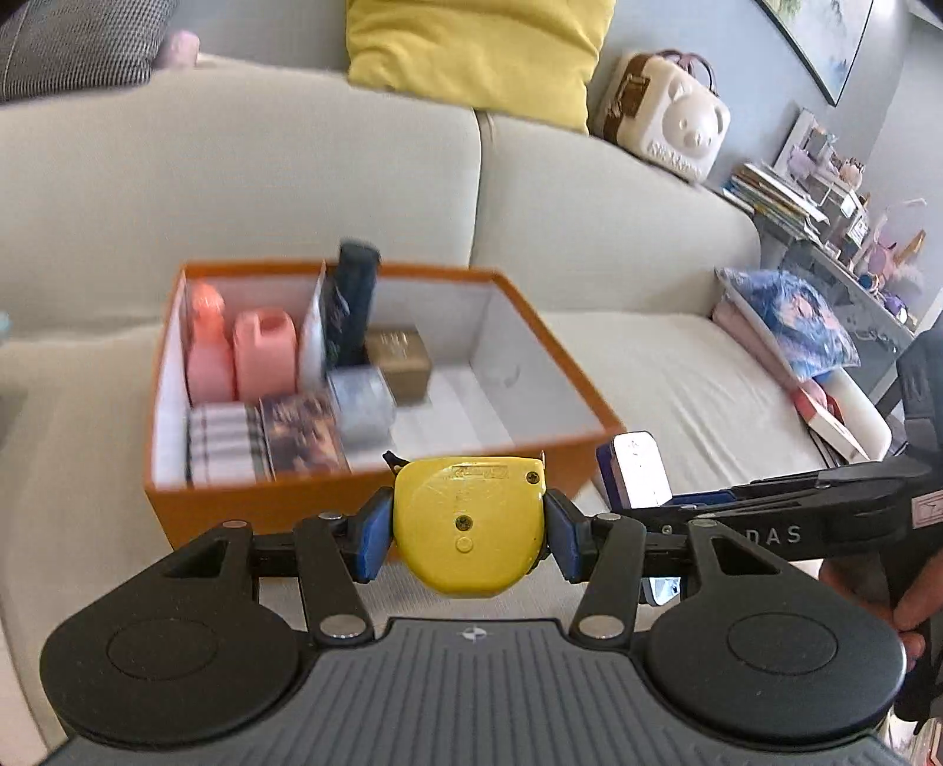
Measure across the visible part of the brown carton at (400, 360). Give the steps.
Real size ≈ 7.3 cm
Edge pixels: (386, 328), (419, 402)
Size in the image = √((419 − 386)² + (402 − 328)²) = 81 px
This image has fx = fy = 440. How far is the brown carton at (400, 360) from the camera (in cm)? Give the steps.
Distance from the camera = focal length × real size / size in the image = 440 × 7.3 / 81 = 39.7 cm
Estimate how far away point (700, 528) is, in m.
0.09
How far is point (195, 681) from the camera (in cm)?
4.1
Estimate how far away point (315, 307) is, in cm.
30.8
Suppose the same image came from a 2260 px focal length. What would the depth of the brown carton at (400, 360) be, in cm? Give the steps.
Distance from the camera = focal length × real size / size in the image = 2260 × 7.3 / 81 = 203.7 cm
